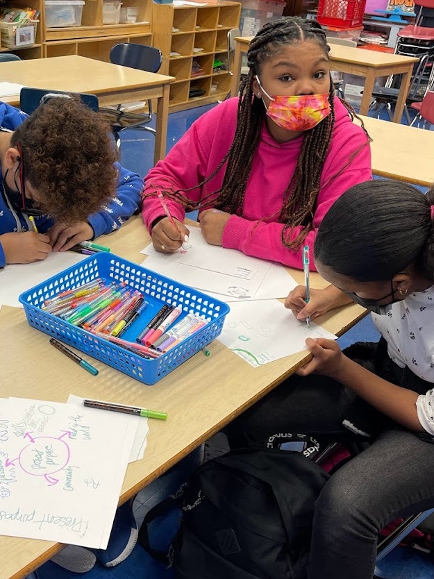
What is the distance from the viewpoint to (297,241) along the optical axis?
1651mm

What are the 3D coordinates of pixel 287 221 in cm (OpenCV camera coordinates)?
(19, -18, 177)

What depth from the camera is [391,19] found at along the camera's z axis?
796 cm

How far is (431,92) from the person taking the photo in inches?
148

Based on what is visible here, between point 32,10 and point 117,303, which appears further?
point 32,10

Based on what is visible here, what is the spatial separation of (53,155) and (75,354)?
1.42 ft

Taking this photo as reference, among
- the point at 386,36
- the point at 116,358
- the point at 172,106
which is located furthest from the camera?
the point at 386,36

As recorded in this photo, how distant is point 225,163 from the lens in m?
1.85

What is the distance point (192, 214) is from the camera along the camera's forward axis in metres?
3.16

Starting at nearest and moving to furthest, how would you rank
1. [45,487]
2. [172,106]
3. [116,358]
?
[45,487]
[116,358]
[172,106]

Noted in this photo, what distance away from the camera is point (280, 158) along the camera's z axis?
181cm

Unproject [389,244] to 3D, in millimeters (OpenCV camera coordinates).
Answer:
(296, -78, 1132)

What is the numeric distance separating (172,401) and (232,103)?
1051mm

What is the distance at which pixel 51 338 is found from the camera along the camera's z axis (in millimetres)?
1207

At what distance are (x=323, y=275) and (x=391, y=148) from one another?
1.85 m

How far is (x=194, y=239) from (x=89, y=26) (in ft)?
14.1

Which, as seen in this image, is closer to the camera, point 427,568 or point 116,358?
point 116,358

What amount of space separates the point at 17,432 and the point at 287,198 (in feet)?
3.52

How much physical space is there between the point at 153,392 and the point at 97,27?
5.01 meters

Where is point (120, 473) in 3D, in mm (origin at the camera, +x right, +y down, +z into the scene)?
(-141, 268, 924)

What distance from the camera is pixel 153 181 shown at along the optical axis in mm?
1880

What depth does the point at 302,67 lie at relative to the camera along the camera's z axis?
1.67 meters

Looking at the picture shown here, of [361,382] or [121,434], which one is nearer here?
[121,434]
